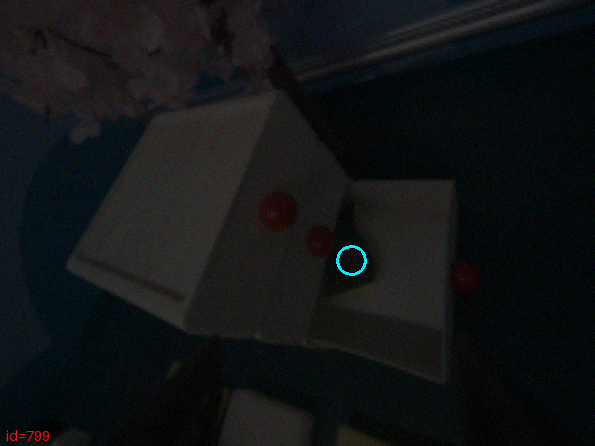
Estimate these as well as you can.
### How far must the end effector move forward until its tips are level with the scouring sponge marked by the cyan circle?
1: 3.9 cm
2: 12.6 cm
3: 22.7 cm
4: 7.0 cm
3

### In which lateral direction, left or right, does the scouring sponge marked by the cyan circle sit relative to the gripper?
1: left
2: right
2

